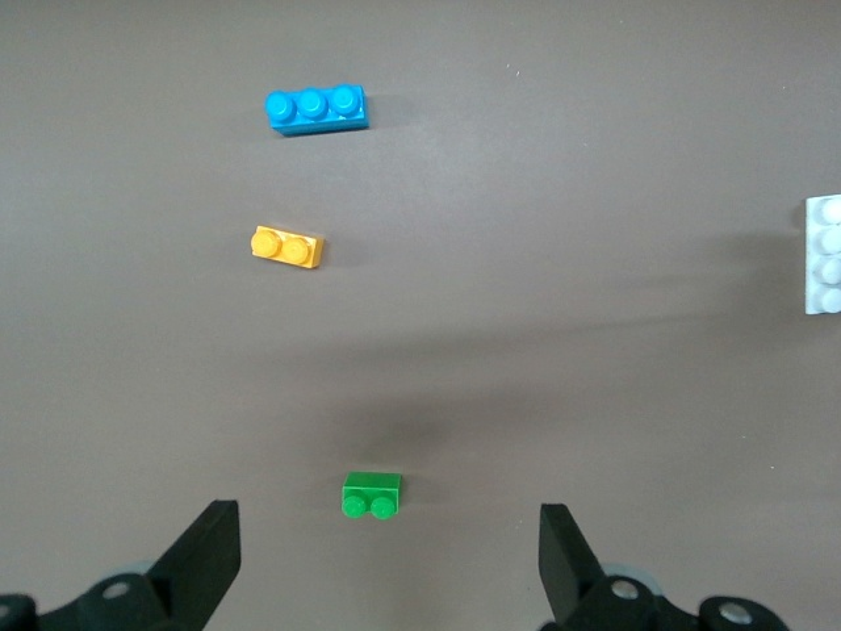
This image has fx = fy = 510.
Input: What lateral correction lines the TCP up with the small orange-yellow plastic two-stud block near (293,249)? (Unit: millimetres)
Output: Estimate: 122 mm left.
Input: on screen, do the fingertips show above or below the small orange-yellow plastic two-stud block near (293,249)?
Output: In the image, the fingertips are below the small orange-yellow plastic two-stud block near (293,249).
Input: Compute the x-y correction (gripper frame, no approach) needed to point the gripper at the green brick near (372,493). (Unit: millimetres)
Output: Go 48 mm left and 163 mm down.
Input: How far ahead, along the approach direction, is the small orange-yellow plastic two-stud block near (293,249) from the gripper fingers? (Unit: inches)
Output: Estimated 14 in.
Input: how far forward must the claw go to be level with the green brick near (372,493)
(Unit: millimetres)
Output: I'd say 386 mm.
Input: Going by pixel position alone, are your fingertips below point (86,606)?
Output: No.
